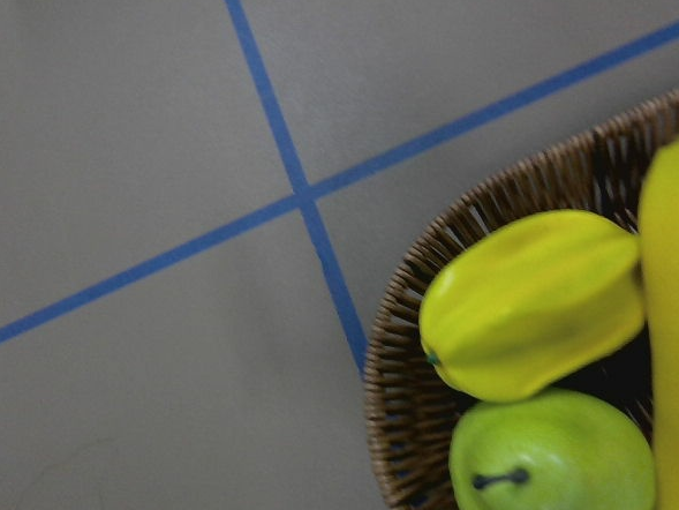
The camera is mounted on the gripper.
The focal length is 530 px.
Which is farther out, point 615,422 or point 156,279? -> point 156,279
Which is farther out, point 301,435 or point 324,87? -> point 324,87
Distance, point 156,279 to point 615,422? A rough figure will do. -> approximately 0.27m
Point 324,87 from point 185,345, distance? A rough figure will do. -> approximately 0.19m
